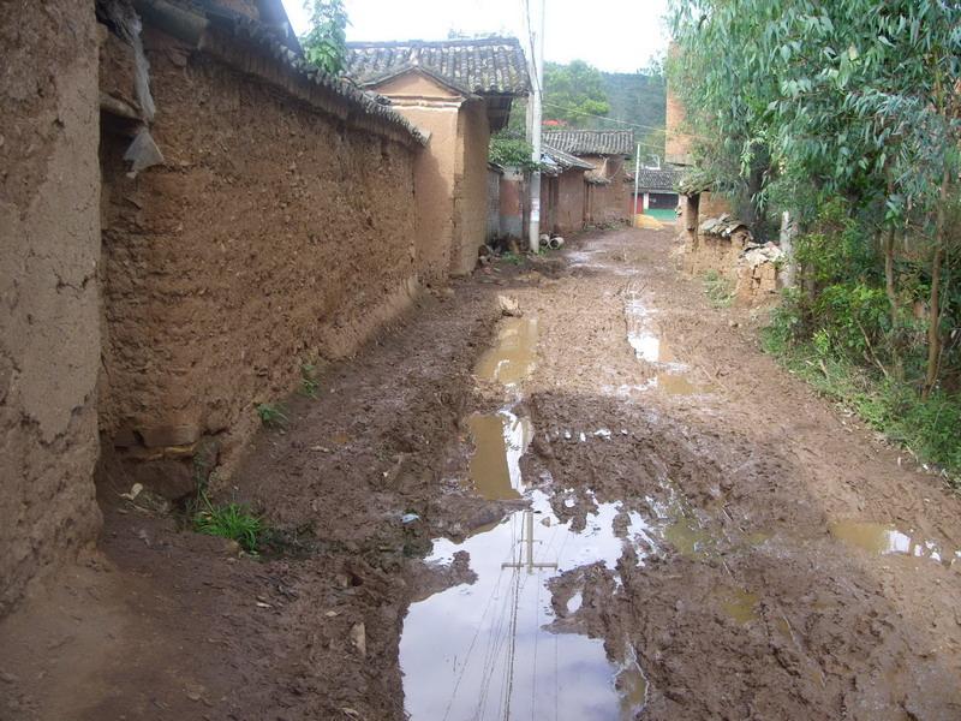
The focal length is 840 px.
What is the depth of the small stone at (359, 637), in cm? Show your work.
Edges: (360, 622), (361, 656)
Physical size ≈ 15.6 cm
Size in pixels = sqrt((361 - 360)^2 + (656 - 622)^2) = 34 px
Distance = focal length * physical size / size in pixels = 840 * 15.6 / 34 = 385.4 cm
